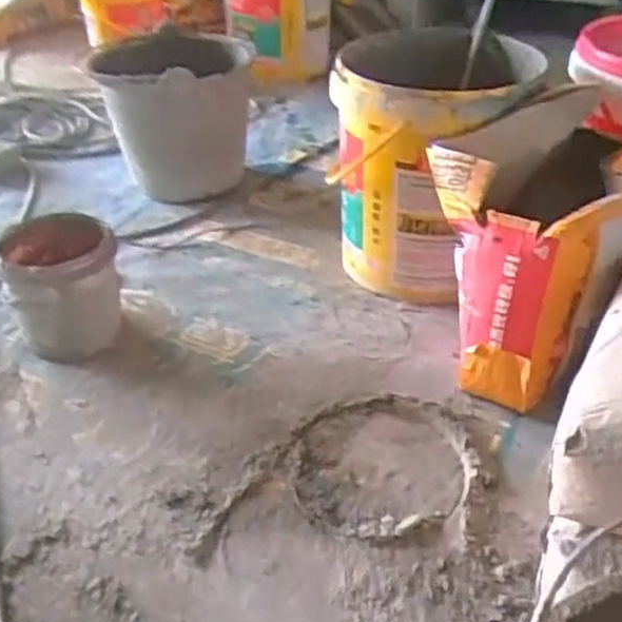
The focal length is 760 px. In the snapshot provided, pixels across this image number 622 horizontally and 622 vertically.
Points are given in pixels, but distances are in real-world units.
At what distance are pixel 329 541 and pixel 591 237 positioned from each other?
447 mm

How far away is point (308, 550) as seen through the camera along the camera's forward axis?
2.599 ft

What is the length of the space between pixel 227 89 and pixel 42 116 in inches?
25.40

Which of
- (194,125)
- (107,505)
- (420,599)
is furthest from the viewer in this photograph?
(194,125)

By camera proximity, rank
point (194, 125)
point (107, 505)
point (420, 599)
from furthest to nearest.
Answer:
point (194, 125), point (107, 505), point (420, 599)

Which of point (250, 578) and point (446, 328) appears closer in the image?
point (250, 578)

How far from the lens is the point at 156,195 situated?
1.40m

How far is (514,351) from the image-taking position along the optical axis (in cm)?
91.2

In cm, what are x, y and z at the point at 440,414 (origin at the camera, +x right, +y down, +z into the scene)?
(16.2, 13.0, 94.7)

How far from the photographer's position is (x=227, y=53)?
1386mm

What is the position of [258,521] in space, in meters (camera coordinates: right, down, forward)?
(-0.057, 0.230, 0.826)

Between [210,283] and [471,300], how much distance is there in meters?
0.45

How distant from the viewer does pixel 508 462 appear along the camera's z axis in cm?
88.3

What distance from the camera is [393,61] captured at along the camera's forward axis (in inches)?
47.45

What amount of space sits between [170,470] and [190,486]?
1.47 inches

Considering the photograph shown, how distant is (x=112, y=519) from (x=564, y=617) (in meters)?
0.53

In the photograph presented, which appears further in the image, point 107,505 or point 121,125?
point 121,125

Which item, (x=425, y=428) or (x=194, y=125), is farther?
(x=194, y=125)

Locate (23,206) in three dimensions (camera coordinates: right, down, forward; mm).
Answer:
(-517, -188, 1374)

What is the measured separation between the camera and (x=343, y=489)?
0.89 m

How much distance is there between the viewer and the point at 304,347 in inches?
42.55

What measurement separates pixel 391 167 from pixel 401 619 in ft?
1.87

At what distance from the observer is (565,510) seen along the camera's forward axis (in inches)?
26.91
